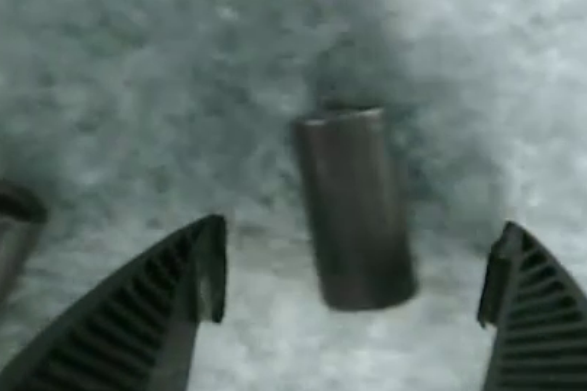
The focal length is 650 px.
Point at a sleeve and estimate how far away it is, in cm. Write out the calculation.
Location: (358, 208)
Edges: (307, 215), (404, 197)
Size in the image = sqrt((404 - 307)**2 + (215 - 197)**2) = 99 px
Real size ~ 1.8 cm
Distance = focal length * real size / size in the image = 650 * 1.8 / 99 = 11.8 cm
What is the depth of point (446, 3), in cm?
12.4
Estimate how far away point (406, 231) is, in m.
0.121
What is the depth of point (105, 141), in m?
0.128
